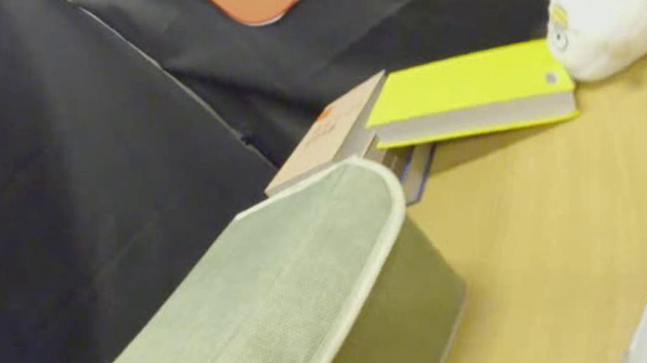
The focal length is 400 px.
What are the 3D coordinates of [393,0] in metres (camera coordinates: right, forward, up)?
(0.158, 0.710, 0.402)

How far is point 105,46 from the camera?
954 mm

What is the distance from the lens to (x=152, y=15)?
93.1cm

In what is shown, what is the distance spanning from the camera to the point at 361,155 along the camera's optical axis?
502 millimetres

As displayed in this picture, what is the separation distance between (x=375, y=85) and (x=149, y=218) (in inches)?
25.22

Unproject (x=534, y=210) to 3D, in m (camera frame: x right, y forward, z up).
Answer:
(0.212, 0.358, -0.028)

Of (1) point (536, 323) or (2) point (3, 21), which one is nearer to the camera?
(1) point (536, 323)

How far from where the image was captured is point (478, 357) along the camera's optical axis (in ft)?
0.839

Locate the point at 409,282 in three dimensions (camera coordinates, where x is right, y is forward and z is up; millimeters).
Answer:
(60, 259, -75)

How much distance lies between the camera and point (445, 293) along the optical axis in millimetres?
291

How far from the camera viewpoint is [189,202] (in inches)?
38.02

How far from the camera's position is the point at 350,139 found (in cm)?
53.6

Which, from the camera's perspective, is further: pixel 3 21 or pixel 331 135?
pixel 3 21

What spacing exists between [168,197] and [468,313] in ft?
2.689

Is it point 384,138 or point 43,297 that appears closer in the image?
point 384,138

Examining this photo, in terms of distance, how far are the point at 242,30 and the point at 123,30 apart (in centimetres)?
38.7

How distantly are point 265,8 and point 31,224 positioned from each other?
2.664ft

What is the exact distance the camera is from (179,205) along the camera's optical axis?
95.3 centimetres

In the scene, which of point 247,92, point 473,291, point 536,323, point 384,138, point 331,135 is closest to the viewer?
point 536,323

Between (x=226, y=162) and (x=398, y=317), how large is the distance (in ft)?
2.811

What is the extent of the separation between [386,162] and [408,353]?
311 mm

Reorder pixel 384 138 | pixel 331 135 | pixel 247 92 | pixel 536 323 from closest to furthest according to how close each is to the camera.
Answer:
pixel 536 323
pixel 384 138
pixel 331 135
pixel 247 92

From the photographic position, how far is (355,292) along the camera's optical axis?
0.213 metres
